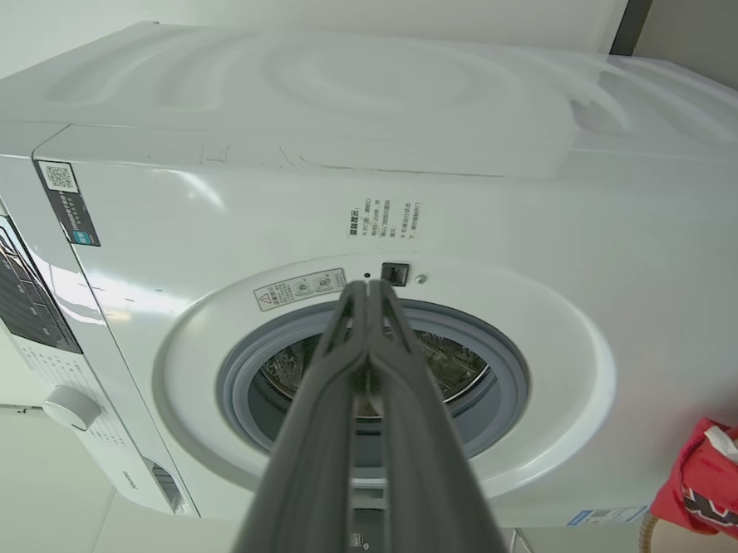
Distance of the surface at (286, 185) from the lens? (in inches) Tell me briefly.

10.4 inches.

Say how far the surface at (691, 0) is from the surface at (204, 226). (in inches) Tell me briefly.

Estimated: 32.1 inches.

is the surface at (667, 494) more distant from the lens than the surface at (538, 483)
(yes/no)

No.

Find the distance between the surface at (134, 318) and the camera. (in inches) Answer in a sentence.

That's 13.5 inches.

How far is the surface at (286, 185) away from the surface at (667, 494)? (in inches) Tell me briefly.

Close to 20.2 inches.

